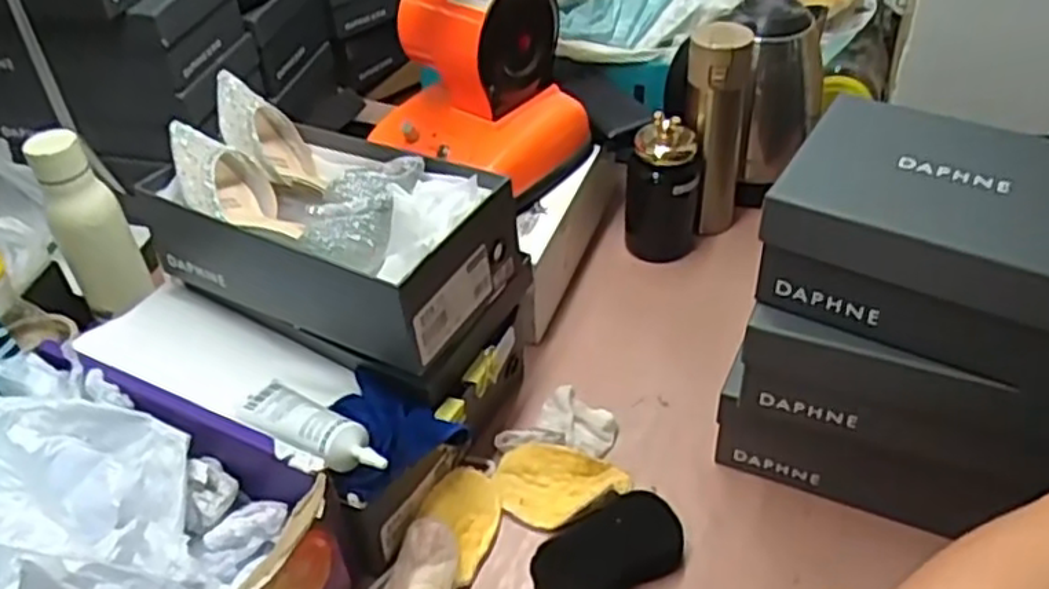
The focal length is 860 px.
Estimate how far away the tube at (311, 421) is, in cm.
66.5
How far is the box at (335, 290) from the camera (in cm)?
74.1
